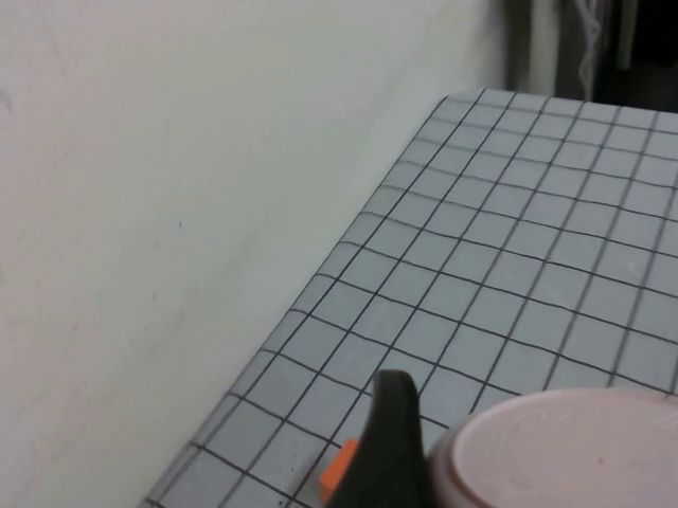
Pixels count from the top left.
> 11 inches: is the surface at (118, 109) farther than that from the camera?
Yes.
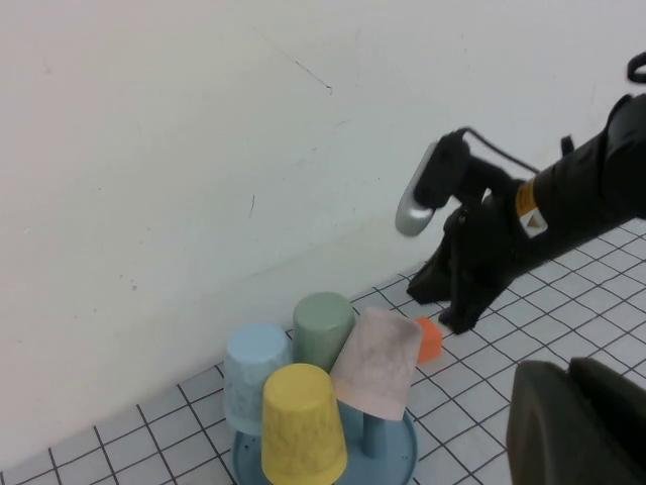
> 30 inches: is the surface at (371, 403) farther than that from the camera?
No.
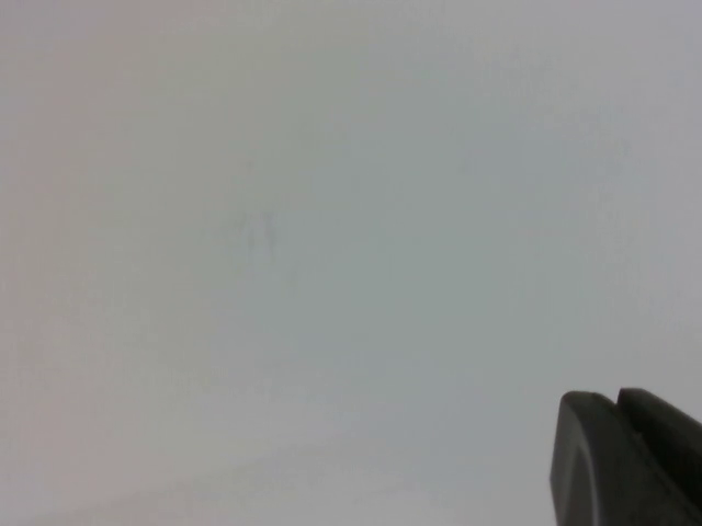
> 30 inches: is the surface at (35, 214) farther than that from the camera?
No.
